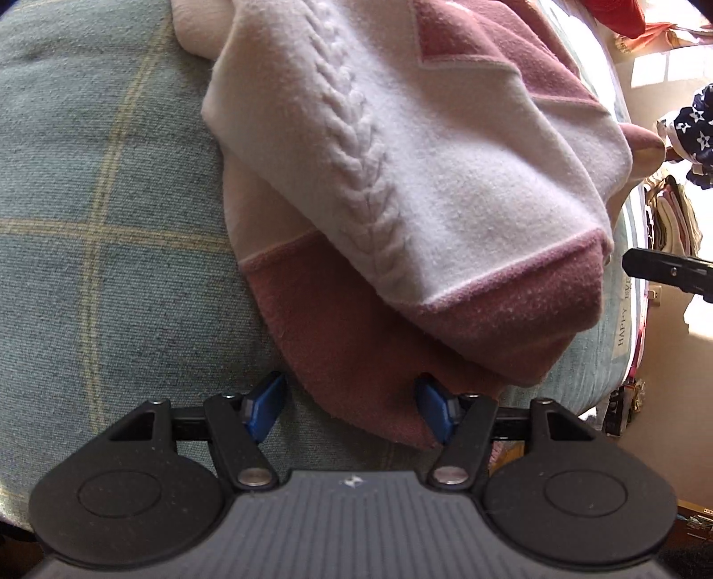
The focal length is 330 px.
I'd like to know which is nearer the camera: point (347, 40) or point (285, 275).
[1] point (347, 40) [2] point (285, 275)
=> [1]
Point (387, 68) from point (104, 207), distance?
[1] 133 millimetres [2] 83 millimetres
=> [1]
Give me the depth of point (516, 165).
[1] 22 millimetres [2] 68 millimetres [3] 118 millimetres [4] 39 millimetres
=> [3]
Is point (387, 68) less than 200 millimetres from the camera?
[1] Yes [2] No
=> [1]
